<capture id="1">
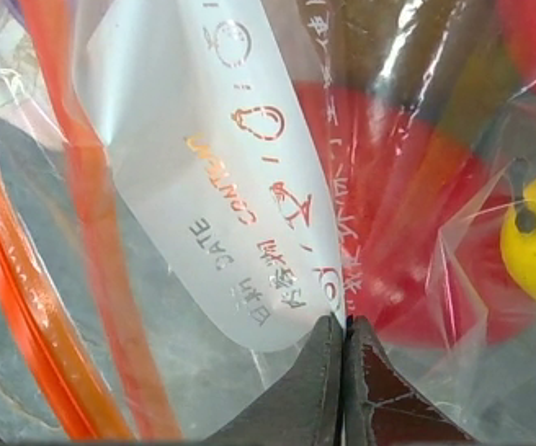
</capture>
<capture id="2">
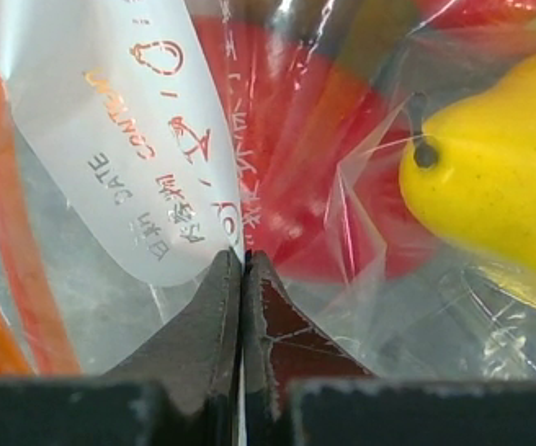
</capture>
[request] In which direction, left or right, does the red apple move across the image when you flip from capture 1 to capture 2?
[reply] left
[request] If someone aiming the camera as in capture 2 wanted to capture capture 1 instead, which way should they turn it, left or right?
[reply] left
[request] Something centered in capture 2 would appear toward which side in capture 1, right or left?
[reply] right
